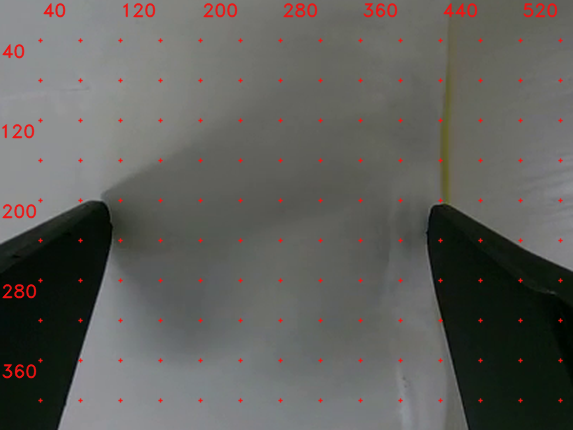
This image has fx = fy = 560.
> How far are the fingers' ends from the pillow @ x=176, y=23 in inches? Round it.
2in.
